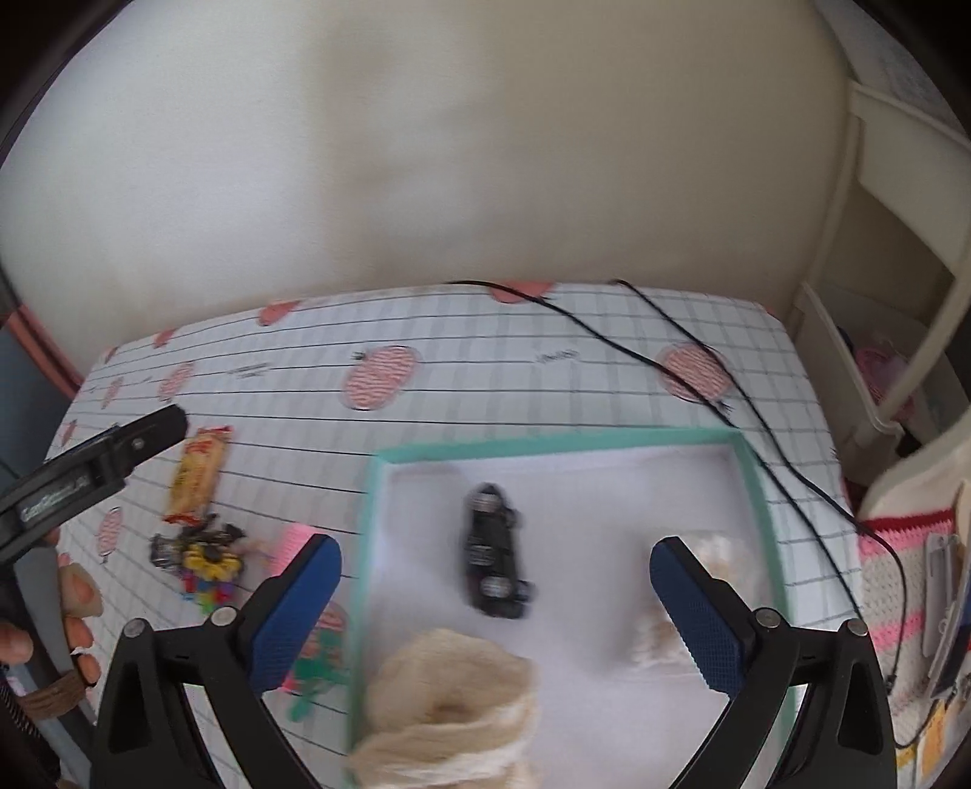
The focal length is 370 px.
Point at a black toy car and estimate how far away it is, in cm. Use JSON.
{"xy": [497, 590], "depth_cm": 16.0}
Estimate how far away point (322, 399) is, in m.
0.291
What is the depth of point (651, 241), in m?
0.350
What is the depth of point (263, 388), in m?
0.312
